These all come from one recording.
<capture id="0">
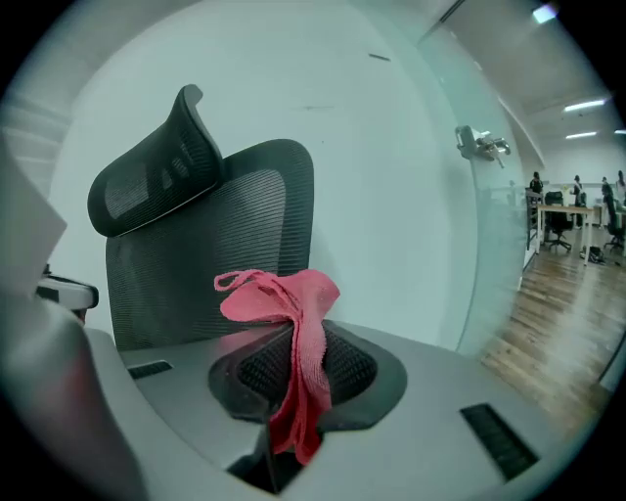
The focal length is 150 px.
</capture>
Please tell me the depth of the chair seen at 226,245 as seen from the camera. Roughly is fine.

Approx. 16 centimeters.

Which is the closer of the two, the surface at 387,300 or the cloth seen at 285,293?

The cloth seen at 285,293.

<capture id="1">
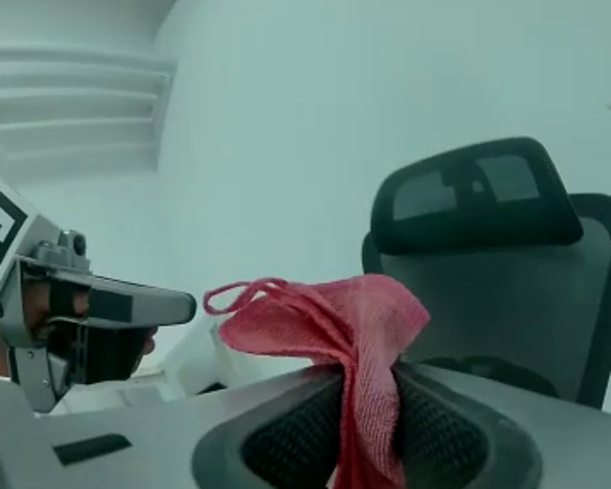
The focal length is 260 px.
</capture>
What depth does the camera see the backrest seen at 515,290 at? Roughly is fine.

Approx. 33 centimeters.

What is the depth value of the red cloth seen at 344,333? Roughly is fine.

Approx. 10 centimeters.

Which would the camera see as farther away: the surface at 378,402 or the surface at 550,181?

The surface at 550,181.

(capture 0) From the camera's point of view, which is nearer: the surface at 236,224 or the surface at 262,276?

The surface at 262,276.

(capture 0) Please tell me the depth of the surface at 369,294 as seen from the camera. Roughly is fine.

Approx. 35 centimeters.

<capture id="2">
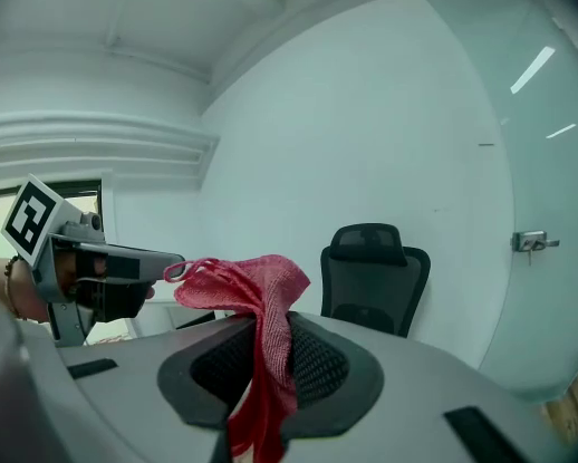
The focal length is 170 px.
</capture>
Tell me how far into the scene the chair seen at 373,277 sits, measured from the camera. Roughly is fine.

Approx. 73 centimeters.

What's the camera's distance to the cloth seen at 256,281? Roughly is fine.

Approx. 10 centimeters.

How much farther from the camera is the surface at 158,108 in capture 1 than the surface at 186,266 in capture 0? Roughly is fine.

132 centimeters.

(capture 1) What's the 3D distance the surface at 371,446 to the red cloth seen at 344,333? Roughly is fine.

Approx. 5 centimeters.

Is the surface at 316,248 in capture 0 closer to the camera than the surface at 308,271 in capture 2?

Yes.

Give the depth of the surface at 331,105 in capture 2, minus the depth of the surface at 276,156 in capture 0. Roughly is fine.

66 centimeters.

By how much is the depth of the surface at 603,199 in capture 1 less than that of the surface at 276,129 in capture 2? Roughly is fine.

86 centimeters.

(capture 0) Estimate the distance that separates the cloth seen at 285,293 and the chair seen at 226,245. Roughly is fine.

Approx. 11 centimeters.

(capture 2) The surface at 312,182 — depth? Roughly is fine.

Approx. 98 centimeters.

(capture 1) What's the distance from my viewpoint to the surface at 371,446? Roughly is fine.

Approx. 8 centimeters.

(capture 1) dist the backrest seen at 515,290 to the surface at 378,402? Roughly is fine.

Approx. 40 centimeters.

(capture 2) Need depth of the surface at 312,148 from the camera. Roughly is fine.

Approx. 95 centimeters.

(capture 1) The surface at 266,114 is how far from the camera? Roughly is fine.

Approx. 83 centimeters.

